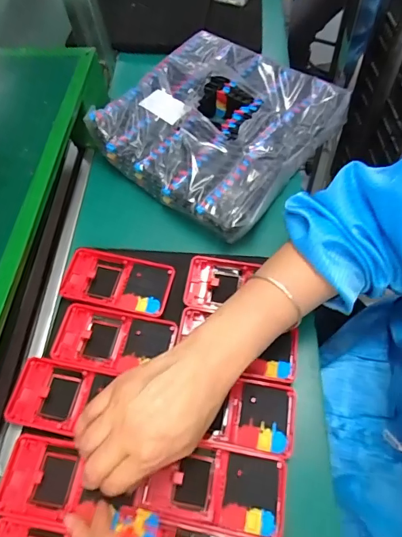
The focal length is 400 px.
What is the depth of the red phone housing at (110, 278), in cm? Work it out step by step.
Endpoints: (65, 271), (169, 293)
Real size ≈ 12.1 cm
Apparent size = sqrt((169 - 65)^2 + (293 - 271)^2) = 106 px
Depth = focal length * real size / apparent size = 400 * 12.1 / 106 = 45.7 cm
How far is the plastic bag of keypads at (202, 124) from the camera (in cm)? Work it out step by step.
Endpoints: (271, 60), (151, 197)
Real size ≈ 25.4 cm
Apparent size = sqrt((271 - 151)^2 + (197 - 60)^2) = 182 px
Depth = focal length * real size / apparent size = 400 * 25.4 / 182 = 55.8 cm
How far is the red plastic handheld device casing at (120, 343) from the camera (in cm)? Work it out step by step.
Endpoints: (61, 320), (174, 343)
Real size ≈ 12.0 cm
Apparent size = sqrt((174 - 61)^2 + (343 - 320)^2) = 115 px
Depth = focal length * real size / apparent size = 400 * 12.0 / 115 = 41.7 cm
